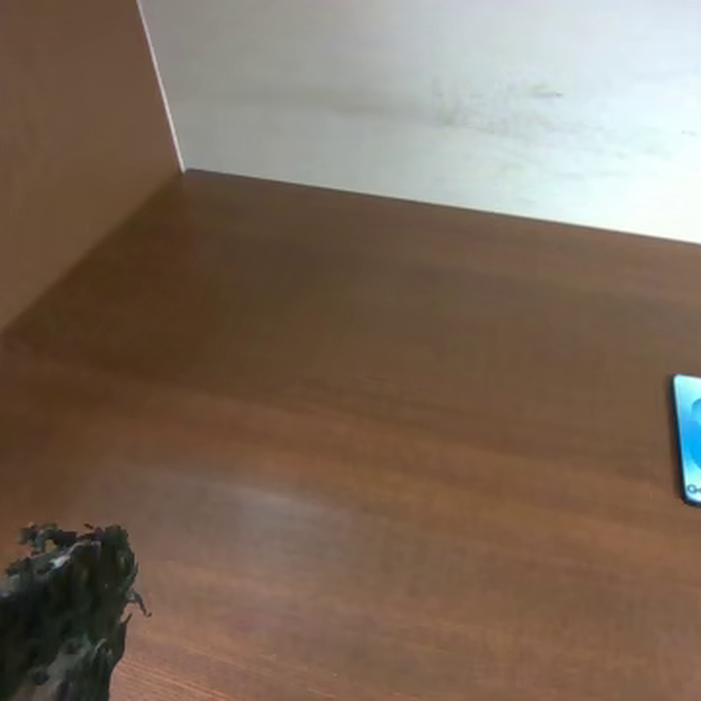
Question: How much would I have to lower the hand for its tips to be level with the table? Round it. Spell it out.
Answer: fourteen inches

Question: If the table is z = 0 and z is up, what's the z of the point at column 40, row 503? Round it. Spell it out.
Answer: zero inches

